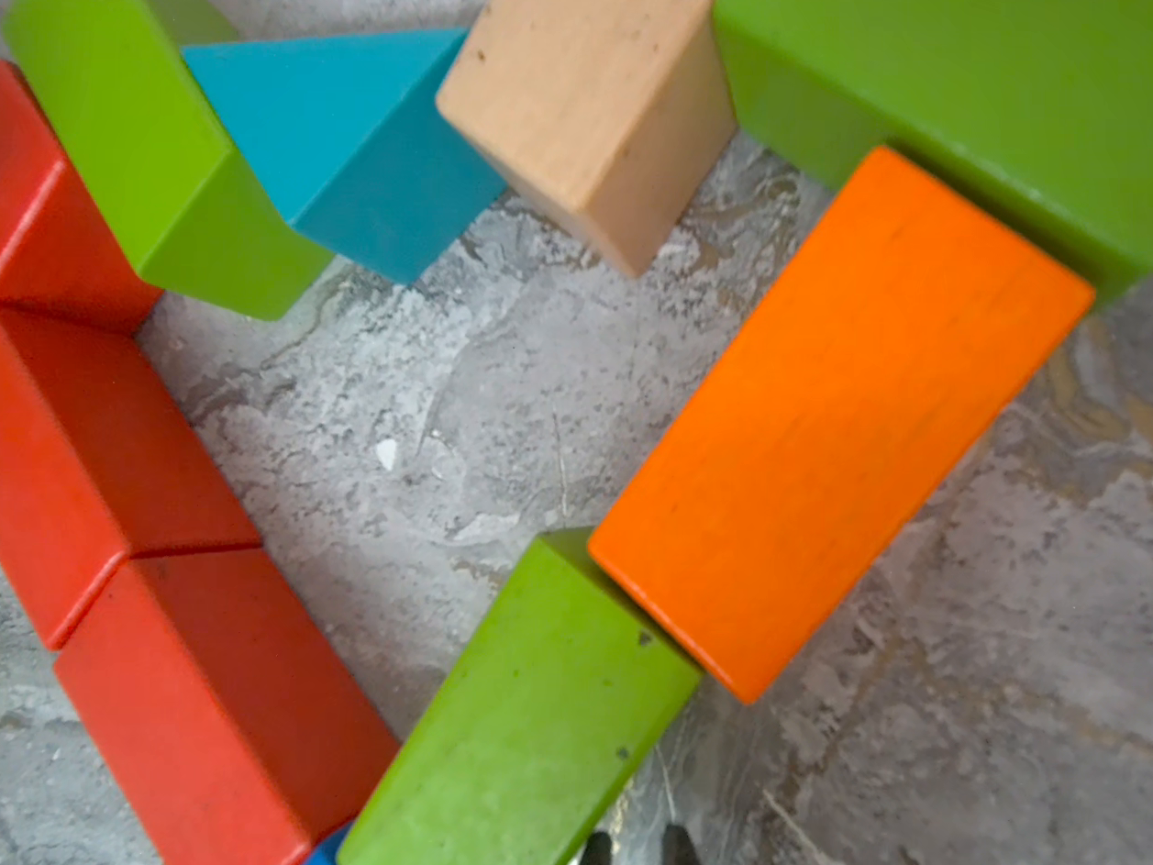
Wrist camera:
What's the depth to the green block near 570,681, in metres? 0.086 m
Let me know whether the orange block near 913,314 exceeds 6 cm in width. no
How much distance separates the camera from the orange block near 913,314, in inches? 2.9 in
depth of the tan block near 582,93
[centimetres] 8.4 cm
